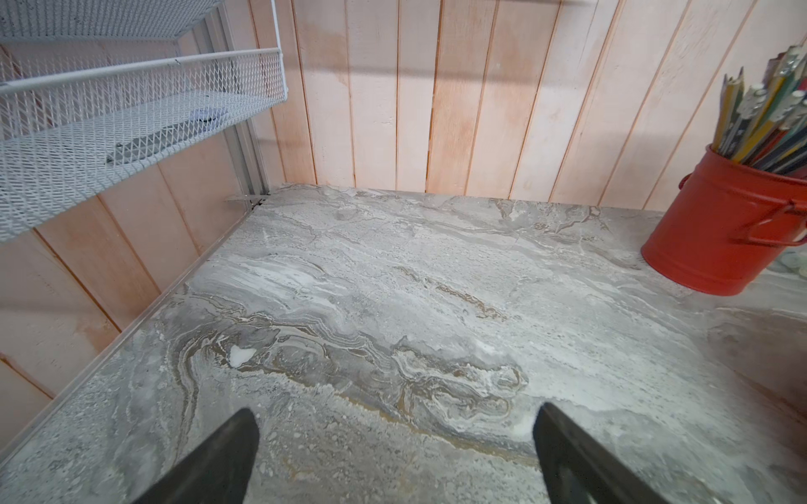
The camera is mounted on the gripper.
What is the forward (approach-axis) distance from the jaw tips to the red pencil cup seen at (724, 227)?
7.1 inches

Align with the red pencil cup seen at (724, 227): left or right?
Right

